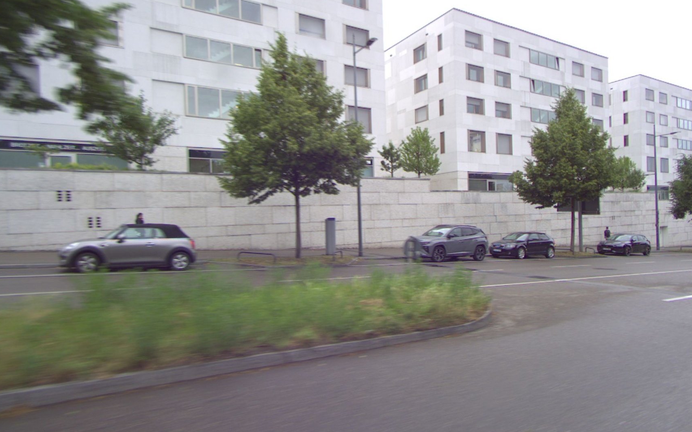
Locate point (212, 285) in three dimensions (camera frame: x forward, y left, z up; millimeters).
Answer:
(5825, 1952, -974)

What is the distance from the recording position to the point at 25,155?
2037cm

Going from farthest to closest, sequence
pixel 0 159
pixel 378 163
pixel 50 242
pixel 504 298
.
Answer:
pixel 378 163
pixel 0 159
pixel 50 242
pixel 504 298

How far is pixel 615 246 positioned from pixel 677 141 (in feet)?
153

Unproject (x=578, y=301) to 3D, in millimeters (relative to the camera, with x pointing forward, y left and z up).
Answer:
(8015, -4642, -1645)

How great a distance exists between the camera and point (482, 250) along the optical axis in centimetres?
1964

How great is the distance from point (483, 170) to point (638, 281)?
89.8 feet

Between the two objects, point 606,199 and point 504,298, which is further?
point 606,199

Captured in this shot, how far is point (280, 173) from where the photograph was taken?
15.5 meters

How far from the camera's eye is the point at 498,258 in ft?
66.9

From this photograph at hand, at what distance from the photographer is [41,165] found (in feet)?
54.7

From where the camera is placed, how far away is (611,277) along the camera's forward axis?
1250 cm

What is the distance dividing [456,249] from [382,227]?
753 cm

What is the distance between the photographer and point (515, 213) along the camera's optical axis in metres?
32.7

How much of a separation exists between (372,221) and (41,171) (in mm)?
17036

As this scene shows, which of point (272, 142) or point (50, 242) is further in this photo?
point (50, 242)

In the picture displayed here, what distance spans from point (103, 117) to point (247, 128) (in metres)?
10.5

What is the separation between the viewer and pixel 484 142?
37.9 m

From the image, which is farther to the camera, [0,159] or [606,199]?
[606,199]

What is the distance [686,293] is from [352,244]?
55.8 ft

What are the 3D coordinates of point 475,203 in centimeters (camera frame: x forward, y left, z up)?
(3026, -978, 88)

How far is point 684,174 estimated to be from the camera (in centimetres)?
3492

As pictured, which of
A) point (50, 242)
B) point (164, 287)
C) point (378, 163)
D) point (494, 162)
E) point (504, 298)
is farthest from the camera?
point (494, 162)
